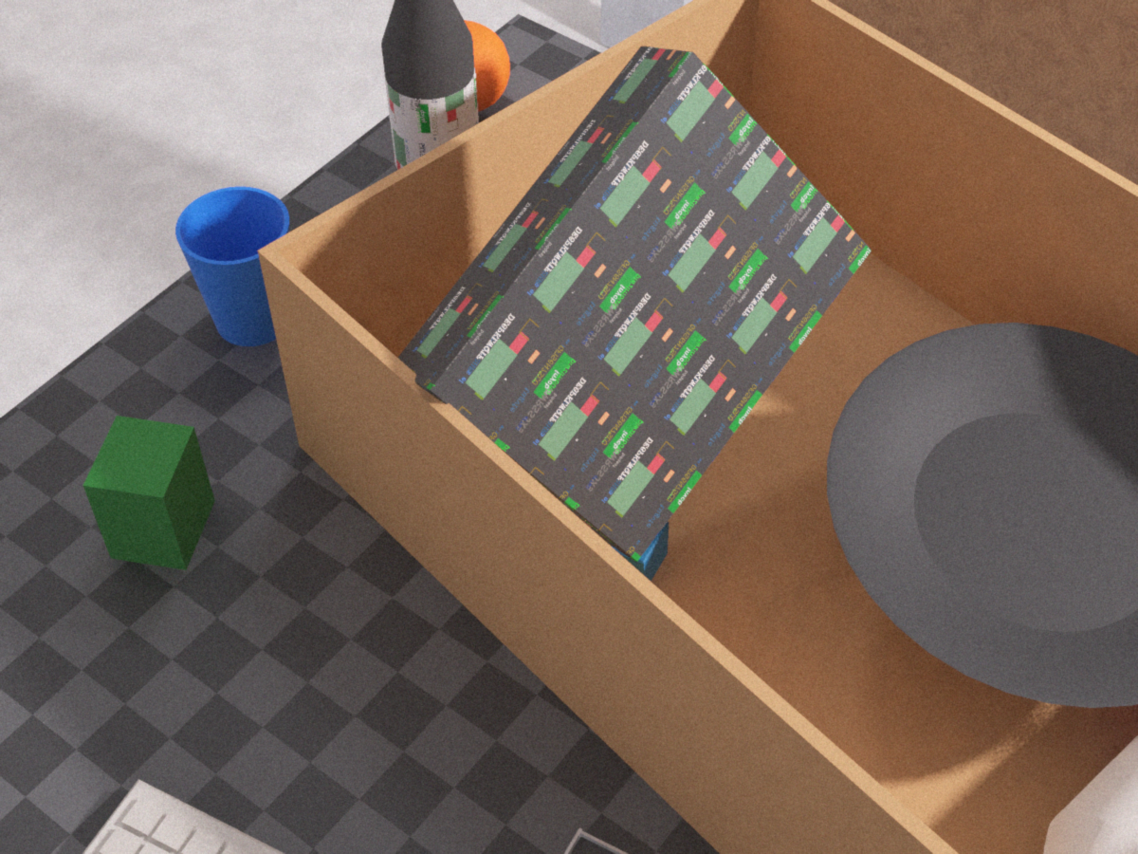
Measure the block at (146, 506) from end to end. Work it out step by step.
Real size ≈ 8.6 cm
Edges: (138, 561), (160, 423)
Apparent size = √((160 − 138)² + (561 − 423)²) = 140 px
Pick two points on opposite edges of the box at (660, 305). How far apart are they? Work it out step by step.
Real size ≈ 17.6 cm
Edges: (523, 198), (766, 388)
Apparent size = √((766 − 523)² + (388 − 198)²) = 308 px
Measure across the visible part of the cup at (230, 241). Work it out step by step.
Real size ≈ 9.6 cm
Edges: (219, 333), (237, 187)
Apparent size = √((237 − 219)² + (333 − 187)²) = 147 px
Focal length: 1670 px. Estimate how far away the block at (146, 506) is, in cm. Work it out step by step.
Depth = focal length × real size / apparent size = 1670 × 8.6 / 140 = 102.6 cm
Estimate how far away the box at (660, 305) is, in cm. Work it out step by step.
Depth = focal length × real size / apparent size = 1670 × 17.6 / 308 = 95.4 cm
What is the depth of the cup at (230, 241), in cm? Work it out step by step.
Depth = focal length × real size / apparent size = 1670 × 9.6 / 147 = 109.1 cm
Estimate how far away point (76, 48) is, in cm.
257.3
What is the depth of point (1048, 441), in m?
0.952
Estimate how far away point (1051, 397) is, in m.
0.966
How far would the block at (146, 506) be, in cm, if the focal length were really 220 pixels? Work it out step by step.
Depth = focal length × real size / apparent size = 220 × 8.6 / 140 = 13.5 cm
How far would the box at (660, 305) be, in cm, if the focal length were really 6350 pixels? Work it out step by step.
Depth = focal length × real size / apparent size = 6350 × 17.6 / 308 = 362.9 cm
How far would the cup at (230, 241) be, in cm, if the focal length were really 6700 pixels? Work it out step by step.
Depth = focal length × real size / apparent size = 6700 × 9.6 / 147 = 437.6 cm
